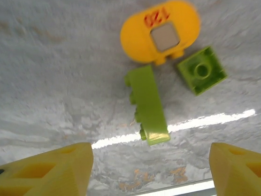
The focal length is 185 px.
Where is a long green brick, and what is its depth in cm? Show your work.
Pixel: (147, 104)
Edge pixels: (137, 69), (156, 143)
Span in pixels = √((156 − 137)² + (143 − 69)²) = 76 px
Real span ≈ 6.2 cm
Depth = focal length × real span ÷ span in pixels = 185 × 6.2 ÷ 76 = 15.1 cm
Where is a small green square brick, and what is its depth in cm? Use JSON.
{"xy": [201, 70], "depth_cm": 15.7}
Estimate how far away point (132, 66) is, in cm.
17.5
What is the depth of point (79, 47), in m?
0.172
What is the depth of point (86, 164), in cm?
8.6
